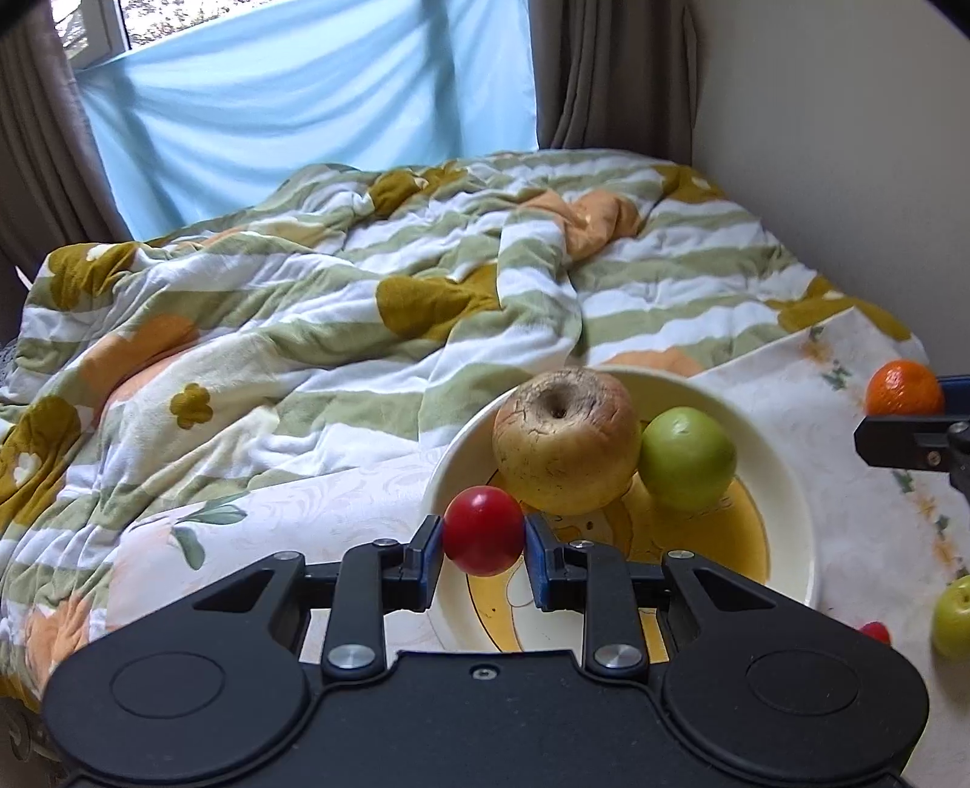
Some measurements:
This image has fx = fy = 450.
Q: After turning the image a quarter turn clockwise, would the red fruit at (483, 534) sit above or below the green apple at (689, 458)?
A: Above.
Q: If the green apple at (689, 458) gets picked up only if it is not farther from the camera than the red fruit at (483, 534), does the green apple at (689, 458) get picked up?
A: No.
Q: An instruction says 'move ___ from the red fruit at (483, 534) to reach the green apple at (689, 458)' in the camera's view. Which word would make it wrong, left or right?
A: Left.
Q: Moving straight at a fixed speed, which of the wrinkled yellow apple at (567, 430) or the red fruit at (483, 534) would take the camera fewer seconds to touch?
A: The red fruit.
